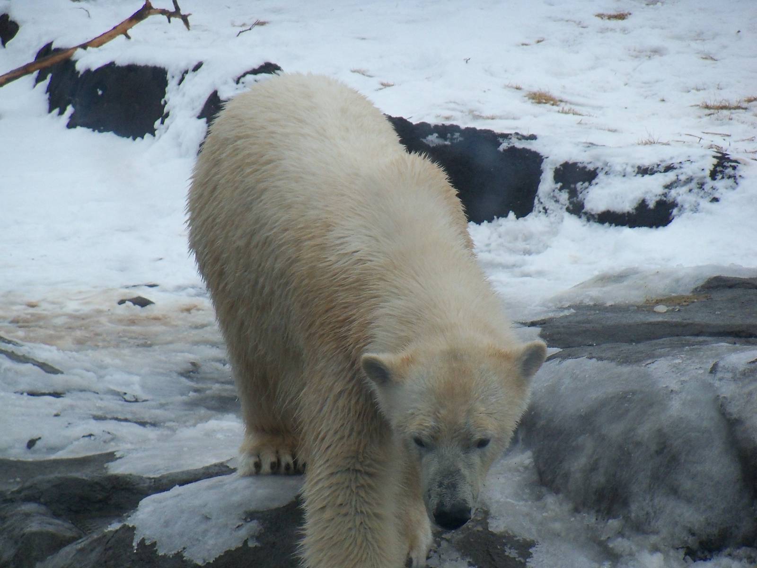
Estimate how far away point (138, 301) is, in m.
13.180
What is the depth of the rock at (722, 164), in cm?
1410.0
